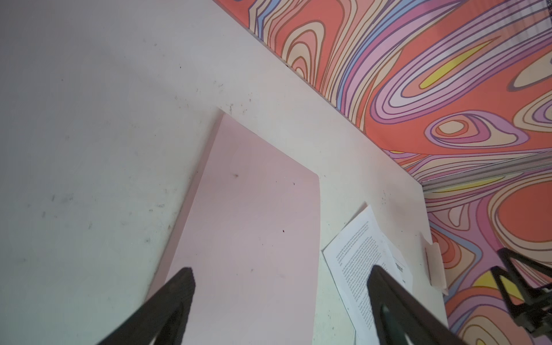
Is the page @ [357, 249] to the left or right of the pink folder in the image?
right
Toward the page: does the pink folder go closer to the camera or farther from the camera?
farther
